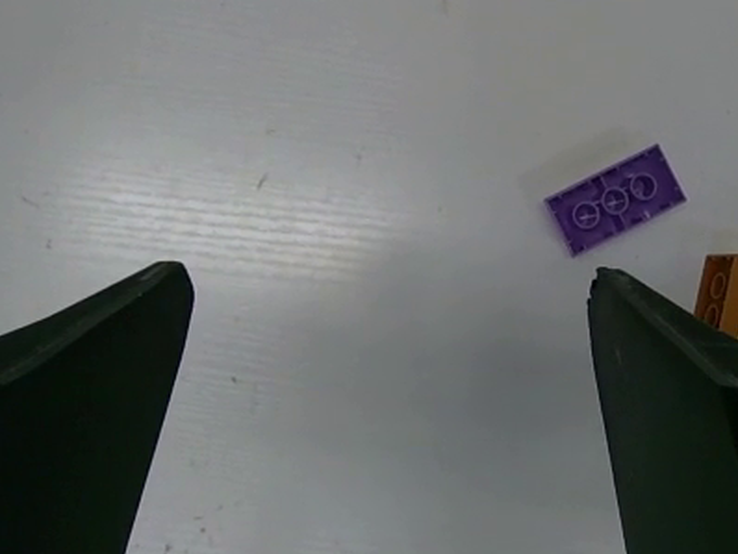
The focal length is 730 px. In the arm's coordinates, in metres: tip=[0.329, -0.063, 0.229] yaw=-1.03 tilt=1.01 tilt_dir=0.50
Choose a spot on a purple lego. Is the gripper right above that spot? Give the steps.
Purple lego: pixel (636, 189)
Spot straight below the gripper: (366, 291)
Gap right in the picture ≈ 0.130 m
Gap up in the picture ≈ 0.050 m
Picture right, in the arm's axes = (cos(yaw), sin(yaw)) = (cos(-1.03), sin(-1.03)) = (0.515, -0.857)
Picture up, in the arm's axes = (-sin(yaw), cos(yaw)) = (0.857, 0.515)
Move = gap right × picture right + gap up × picture up = 0.130 × (0.515, -0.857) + 0.050 × (0.857, 0.515) = (0.110, -0.086) m
Target = tip + move = (0.329, -0.063) + (0.110, -0.086) = (0.439, -0.149) m
Length of the move = √(0.110² + (-0.086)²) = 0.140 m
Lined up (within 0.02 m)? 0.140 ≥ 0.02, so no
